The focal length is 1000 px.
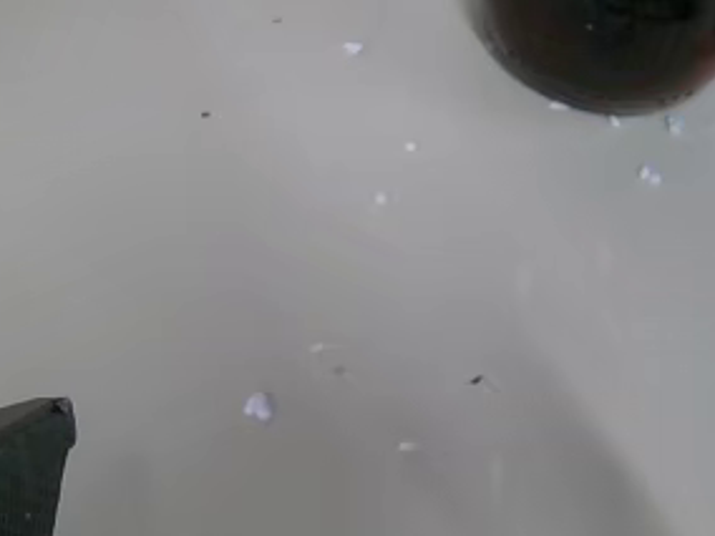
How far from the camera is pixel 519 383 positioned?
0.547ft

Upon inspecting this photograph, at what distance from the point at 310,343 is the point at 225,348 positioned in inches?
0.56

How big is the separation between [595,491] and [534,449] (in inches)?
0.46

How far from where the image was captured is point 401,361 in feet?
0.547

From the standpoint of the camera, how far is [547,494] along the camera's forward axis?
0.515ft

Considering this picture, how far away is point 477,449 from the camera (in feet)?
0.525

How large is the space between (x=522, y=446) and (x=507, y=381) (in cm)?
1.2

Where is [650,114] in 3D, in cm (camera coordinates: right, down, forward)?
(5.8, -3.0, 20.2)

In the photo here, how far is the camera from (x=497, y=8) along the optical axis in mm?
205

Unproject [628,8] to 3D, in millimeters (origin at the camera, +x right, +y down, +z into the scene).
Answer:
(49, -47, 188)

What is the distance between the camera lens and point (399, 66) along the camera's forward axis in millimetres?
202

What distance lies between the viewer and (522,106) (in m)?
0.200

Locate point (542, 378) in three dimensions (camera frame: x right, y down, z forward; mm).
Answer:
(31, 19, 168)

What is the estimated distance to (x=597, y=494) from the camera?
158 millimetres

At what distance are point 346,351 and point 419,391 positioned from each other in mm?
14

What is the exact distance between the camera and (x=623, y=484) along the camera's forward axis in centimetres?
15.9
